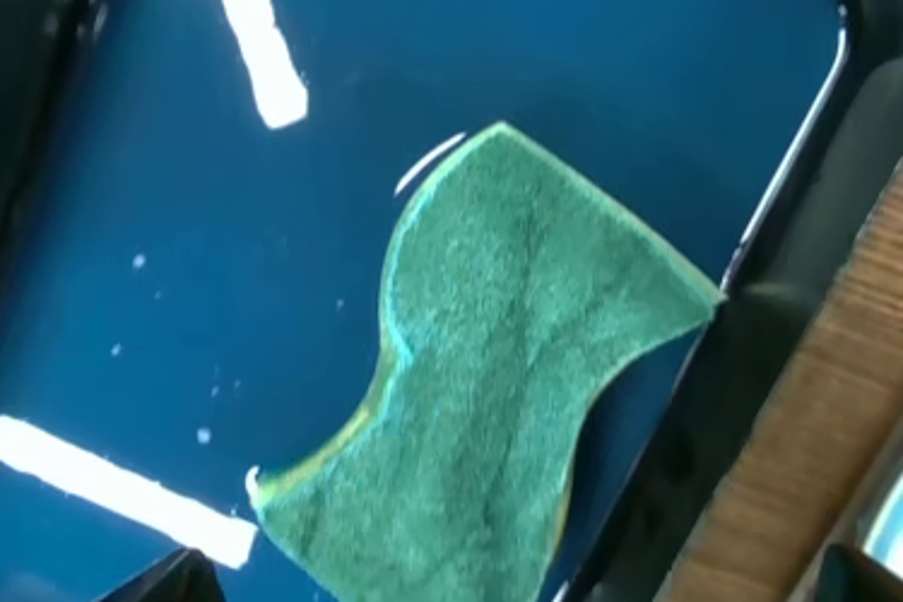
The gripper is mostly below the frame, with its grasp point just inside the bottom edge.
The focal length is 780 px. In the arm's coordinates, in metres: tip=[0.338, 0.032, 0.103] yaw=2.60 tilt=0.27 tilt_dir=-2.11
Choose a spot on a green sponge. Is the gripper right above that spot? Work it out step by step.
Green sponge: at (482, 393)
Spot straight below the gripper: (516, 396)
Gap right in the image ≈ -0.008 m
Gap up in the image ≈ 0.001 m
Image right, in the arm's axes = (cos(yaw), sin(yaw)) = (cos(2.60), sin(2.60)) = (-0.857, 0.516)
Image up, in the arm's axes = (-sin(yaw), cos(yaw)) = (-0.516, -0.857)
Move = gap right · image right + gap up · image up = -0.008 · (-0.857, 0.516) + 0.001 · (-0.516, -0.857) = (0.006, -0.005) m
Target = tip + move = (0.338, 0.032) + (0.006, -0.005) = (0.344, 0.027) m
Length of the move = √(0.006² + (-0.005)²) = 0.008 m
Lined up (within 0.02 m)? 0.008 < 0.02, so yes
